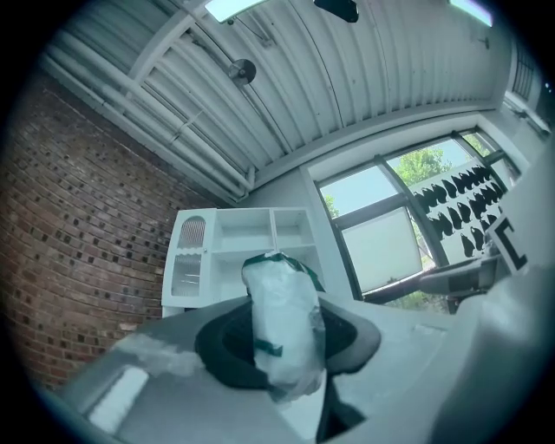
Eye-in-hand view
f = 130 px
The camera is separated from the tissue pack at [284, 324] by 0.07 meters.
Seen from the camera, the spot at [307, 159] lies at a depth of 1.50 meters.
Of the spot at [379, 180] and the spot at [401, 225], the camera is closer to the spot at [401, 225].
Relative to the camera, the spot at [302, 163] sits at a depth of 1.57 meters.
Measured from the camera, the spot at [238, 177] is 1.37 meters away.
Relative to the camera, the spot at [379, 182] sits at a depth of 1.35 meters.
